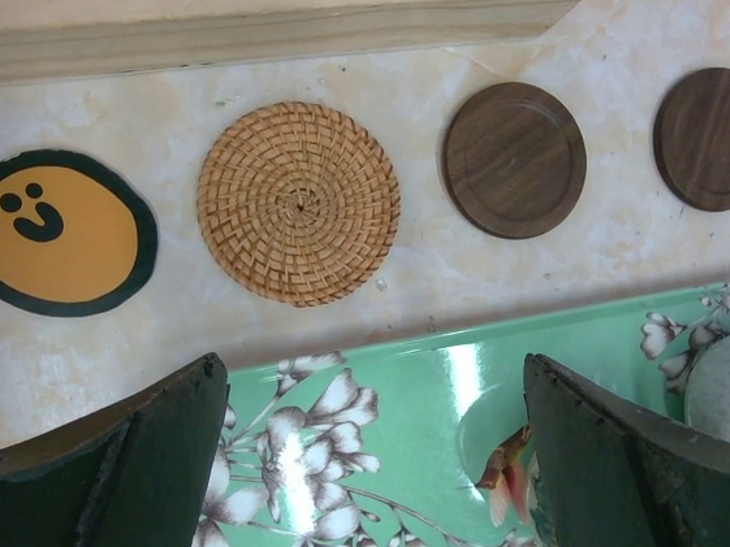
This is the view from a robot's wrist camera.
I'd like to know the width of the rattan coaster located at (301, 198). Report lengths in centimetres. 10.5 cm.
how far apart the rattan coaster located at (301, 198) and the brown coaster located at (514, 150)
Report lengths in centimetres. 12.7 cm.
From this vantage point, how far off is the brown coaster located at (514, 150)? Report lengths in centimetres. 29.3 cm.
